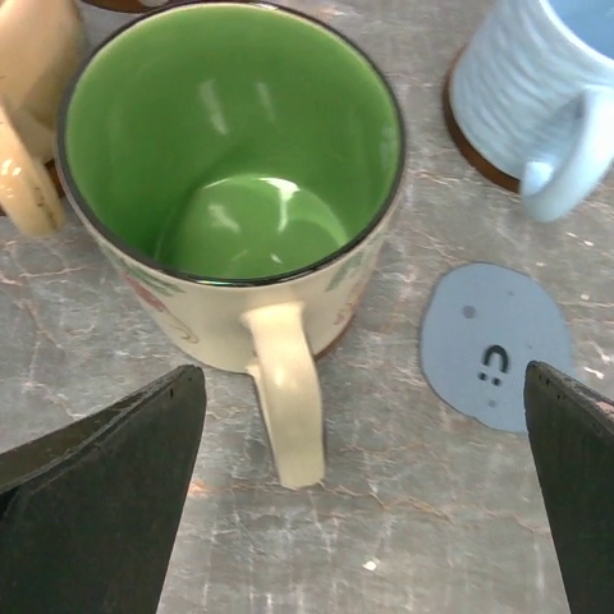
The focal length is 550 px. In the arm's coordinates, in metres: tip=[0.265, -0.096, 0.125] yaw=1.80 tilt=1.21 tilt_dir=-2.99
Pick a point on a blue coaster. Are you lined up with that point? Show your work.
Blue coaster: at (494, 326)
Spot straight below the gripper: (314, 424)
Offset right in the image ≈ 0.091 m
Offset up in the image ≈ 0.051 m
Image right, in the arm's axes = (cos(yaw), sin(yaw)) = (cos(1.80), sin(1.80)) = (-0.227, 0.974)
Image up, in the arm's axes = (-sin(yaw), cos(yaw)) = (-0.974, -0.227)
Move = offset right · image right + offset up · image up = 0.091 · (-0.227, 0.974) + 0.051 · (-0.974, -0.227) = (-0.070, 0.077) m
New position = tip + move = (0.265, -0.096) + (-0.070, 0.077) = (0.195, -0.019) m
Length of the move = √((-0.070)² + 0.077²) = 0.104 m
Lined up (within 0.02 m)? 0.104 ≥ 0.02, so no
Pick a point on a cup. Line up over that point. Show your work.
Cup: at (230, 166)
Spot straight below the gripper: (314, 424)
Offset right in the image ≈ -0.044 m
Offset up in the image ≈ 0.113 m
Image right, in the arm's axes = (cos(yaw), sin(yaw)) = (cos(1.80), sin(1.80)) = (-0.227, 0.974)
Image up, in the arm's axes = (-sin(yaw), cos(yaw)) = (-0.974, -0.227)
Move = offset right · image right + offset up · image up = -0.044 · (-0.227, 0.974) + 0.113 · (-0.974, -0.227) = (-0.100, -0.069) m
New position = tip + move = (0.265, -0.096) + (-0.100, -0.069) = (0.165, -0.165) m
Length of the move = √((-0.100)² + (-0.069)²) = 0.121 m
Lined up before moving (within 0.02 m)? 0.121 ≥ 0.02, so no
